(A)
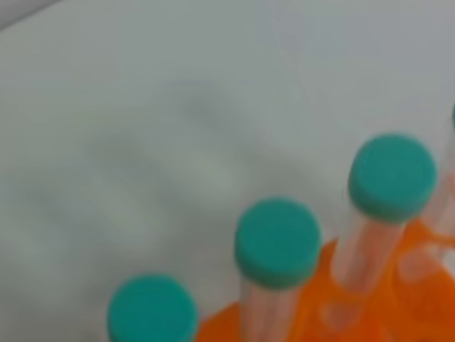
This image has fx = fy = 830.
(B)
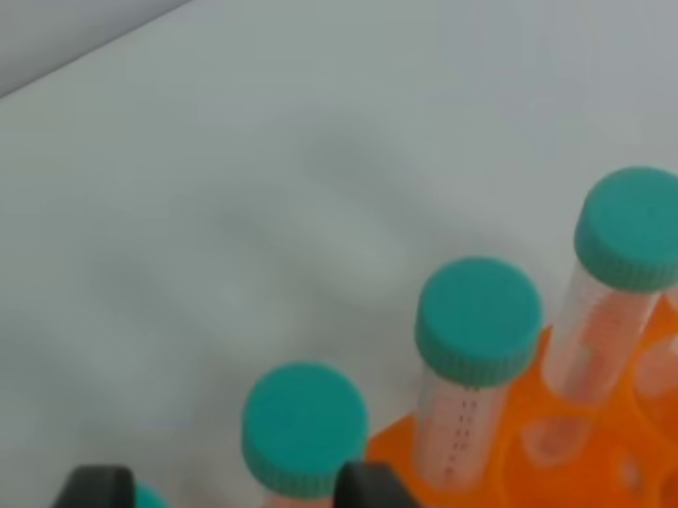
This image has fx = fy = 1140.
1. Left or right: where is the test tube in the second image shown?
right
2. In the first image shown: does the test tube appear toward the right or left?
left
